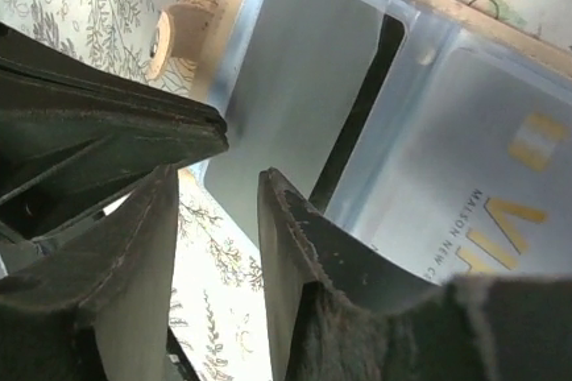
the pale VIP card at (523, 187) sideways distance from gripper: Right 6.6 centimetres
